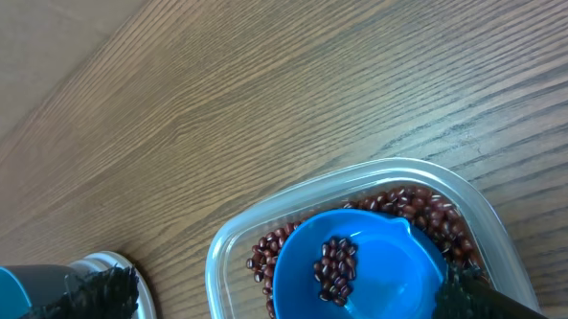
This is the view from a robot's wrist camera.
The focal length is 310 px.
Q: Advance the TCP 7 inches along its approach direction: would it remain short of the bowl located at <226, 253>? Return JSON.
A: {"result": false}
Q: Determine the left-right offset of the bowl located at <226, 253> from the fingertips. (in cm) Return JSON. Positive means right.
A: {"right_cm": -4.0}
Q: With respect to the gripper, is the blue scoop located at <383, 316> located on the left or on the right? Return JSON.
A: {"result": "right"}
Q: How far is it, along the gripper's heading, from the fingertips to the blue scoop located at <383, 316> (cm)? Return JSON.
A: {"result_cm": 5.4}
